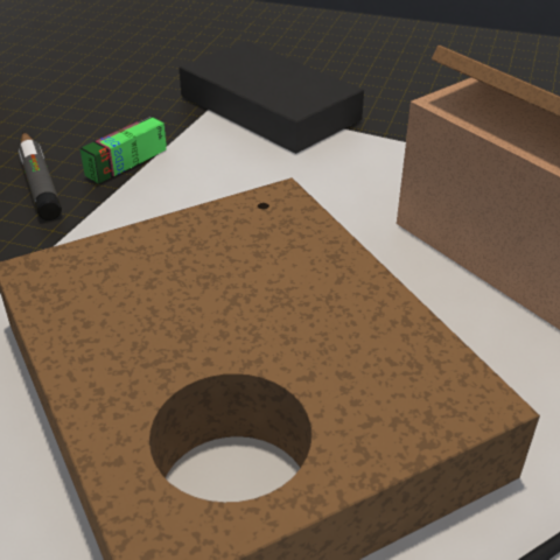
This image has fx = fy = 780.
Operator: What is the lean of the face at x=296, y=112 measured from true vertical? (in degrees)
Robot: 90
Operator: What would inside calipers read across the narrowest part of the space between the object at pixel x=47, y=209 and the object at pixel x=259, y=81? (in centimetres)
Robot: 10.5
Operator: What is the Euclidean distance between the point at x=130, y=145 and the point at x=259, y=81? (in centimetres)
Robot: 9.9
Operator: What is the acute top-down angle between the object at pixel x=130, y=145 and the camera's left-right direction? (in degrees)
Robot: 48
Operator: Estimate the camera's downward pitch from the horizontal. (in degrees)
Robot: 39
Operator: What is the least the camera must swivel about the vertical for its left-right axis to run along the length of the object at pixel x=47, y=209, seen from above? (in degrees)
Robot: 67
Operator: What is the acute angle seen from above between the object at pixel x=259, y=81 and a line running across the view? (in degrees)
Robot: 45
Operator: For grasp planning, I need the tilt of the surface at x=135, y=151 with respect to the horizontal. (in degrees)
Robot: 90
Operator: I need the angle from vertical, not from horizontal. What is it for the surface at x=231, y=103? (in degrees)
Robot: 0
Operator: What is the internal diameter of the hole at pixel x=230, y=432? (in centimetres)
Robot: 5.3
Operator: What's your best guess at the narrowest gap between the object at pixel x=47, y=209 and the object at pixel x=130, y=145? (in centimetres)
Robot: 1.8
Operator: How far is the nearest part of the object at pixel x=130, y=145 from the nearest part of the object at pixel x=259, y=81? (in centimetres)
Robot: 5.1
